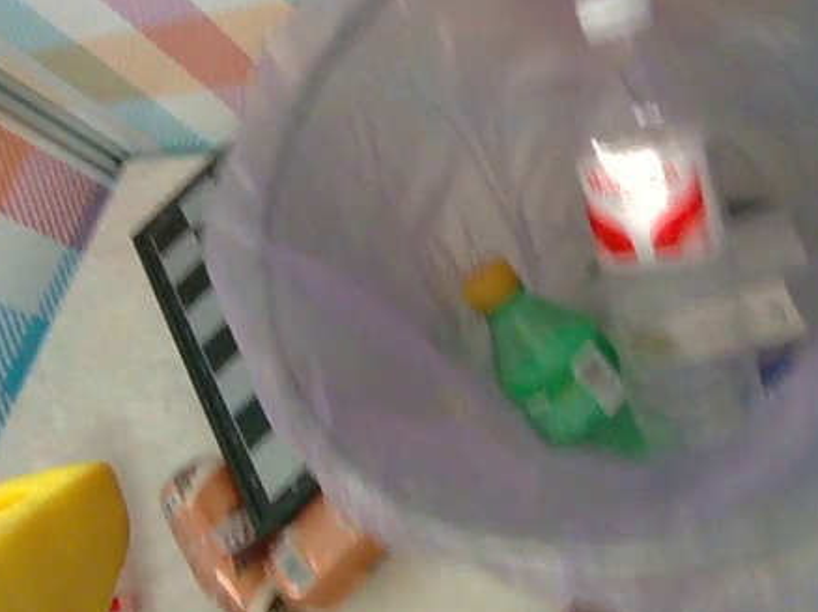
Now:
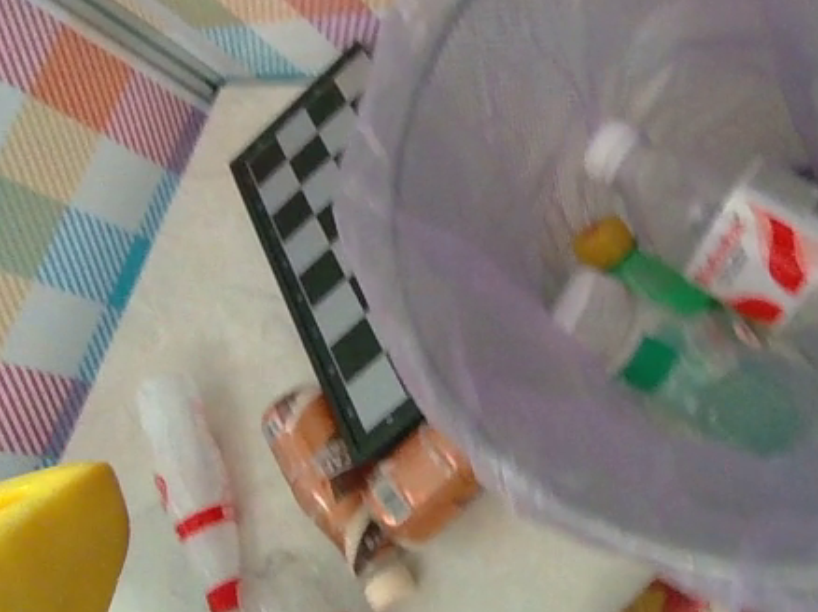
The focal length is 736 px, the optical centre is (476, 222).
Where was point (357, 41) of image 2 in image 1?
hidden
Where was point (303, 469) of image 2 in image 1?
[203, 545]
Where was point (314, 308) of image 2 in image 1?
[218, 377]
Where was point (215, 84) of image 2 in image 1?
[120, 159]
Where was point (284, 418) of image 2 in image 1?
[184, 492]
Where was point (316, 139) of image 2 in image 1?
hidden
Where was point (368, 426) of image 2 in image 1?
[273, 495]
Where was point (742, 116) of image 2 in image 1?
hidden
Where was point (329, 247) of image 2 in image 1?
hidden
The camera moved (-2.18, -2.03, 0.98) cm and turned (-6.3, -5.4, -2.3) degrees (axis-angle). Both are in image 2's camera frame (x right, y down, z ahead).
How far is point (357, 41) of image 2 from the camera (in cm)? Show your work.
Same point in image 1: hidden, so can't triangulate
Depth: about 70.5 cm
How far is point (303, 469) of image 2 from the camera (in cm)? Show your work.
Same point in image 1: (203, 545)
Lens distortion: small
Without the rotation = (203, 545) rotated by (6.3, 5.4, 2.3) degrees = (278, 436)
Parallax in y = 436 - 469 = -33 px
Pixels from centre = 436 - 222 = 214 px
Depth = (focal length * move down - pixels from centre * move ahead) / parallax = (736 * (-2.03) - 214 * 0.98) / (-33) = (-1494.08 - 209.72) / (-33) = -1703.8 / (-33) = 51.6 cm
